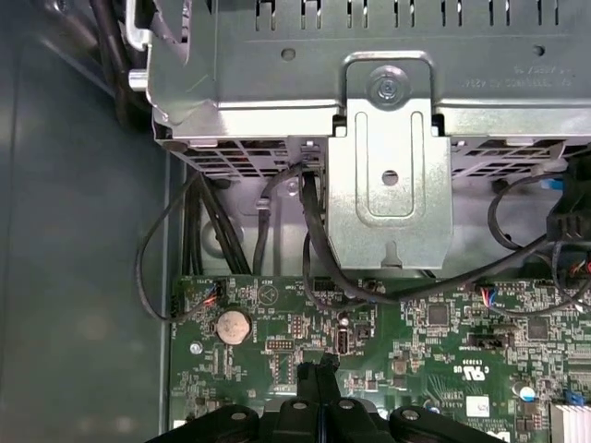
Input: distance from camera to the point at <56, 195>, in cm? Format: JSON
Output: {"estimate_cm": 13.4}
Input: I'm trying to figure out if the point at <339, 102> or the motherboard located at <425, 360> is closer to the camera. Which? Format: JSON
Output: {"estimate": "point at <339, 102>"}
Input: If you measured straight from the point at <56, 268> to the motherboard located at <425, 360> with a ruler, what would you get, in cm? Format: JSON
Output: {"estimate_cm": 19.8}
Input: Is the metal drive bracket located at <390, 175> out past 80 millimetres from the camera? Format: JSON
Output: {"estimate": true}
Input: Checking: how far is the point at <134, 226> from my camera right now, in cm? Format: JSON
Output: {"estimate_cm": 18.9}
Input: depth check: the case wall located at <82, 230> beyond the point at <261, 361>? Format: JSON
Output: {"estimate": false}
